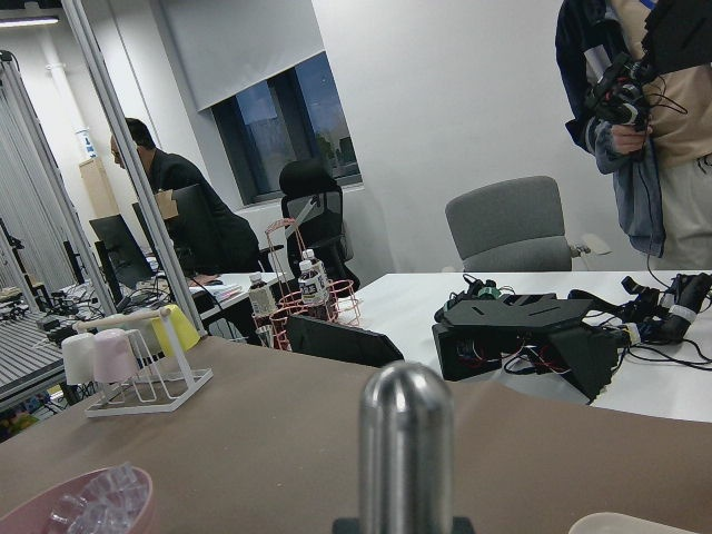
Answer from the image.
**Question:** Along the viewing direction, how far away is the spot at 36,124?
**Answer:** 156.0cm.

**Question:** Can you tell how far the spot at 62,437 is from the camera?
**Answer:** 96.1cm.

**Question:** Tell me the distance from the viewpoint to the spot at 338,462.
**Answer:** 64.9cm.

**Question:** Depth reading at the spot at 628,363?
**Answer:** 85.9cm.

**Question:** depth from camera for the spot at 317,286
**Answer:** 129.0cm.

